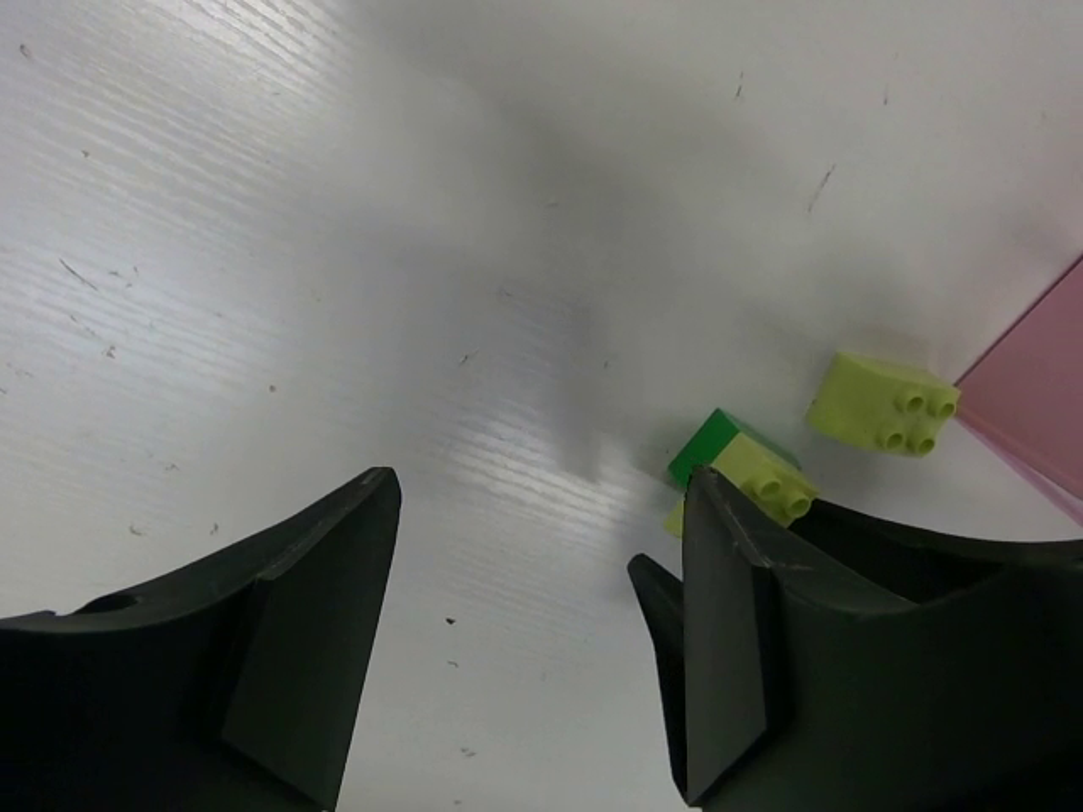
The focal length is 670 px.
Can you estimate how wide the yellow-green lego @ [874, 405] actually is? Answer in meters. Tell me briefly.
0.034 metres

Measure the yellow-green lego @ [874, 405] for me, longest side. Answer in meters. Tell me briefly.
Looks like 0.050 metres.

